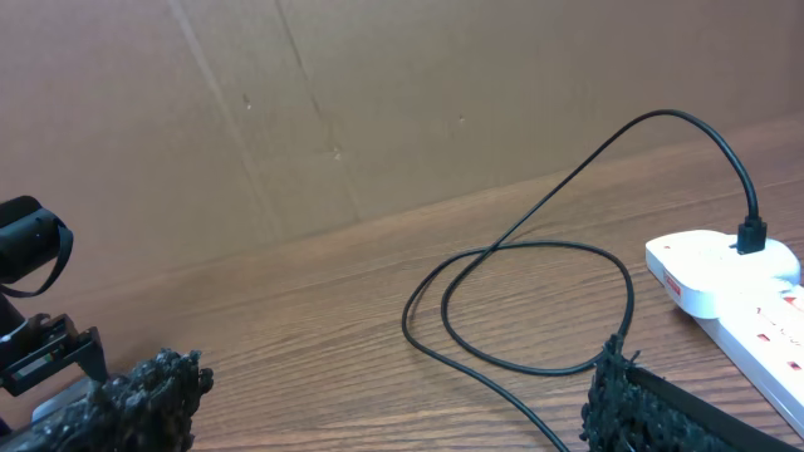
Operator: How far is the fingertip position from the black plug near (751, 234)?
Robot: Roughly 28.2 centimetres
Operator: How far forward must the end effector still travel before its fingertips draw even with the white adapter near (735, 289)?
Robot: Roughly 14.9 centimetres
Operator: How far must I translate sideways so my jaws align with the white adapter near (735, 289)?
Robot: 21.6 centimetres to the right
